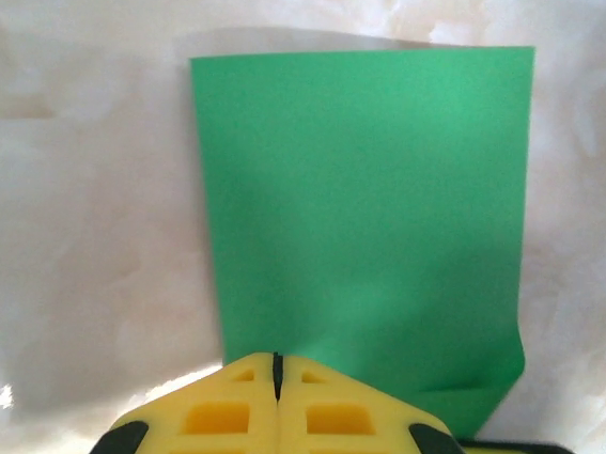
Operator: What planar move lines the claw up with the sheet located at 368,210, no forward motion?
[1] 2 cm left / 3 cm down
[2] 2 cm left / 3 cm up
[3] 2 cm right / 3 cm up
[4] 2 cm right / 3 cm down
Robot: 3
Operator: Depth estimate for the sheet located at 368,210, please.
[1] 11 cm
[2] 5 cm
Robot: 1
